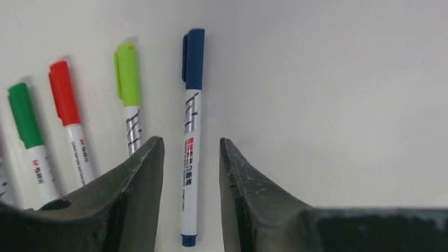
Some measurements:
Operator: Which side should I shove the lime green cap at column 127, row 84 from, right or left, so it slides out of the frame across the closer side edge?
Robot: right
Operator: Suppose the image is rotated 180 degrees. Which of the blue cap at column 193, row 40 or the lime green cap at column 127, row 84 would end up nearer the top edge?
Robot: the lime green cap
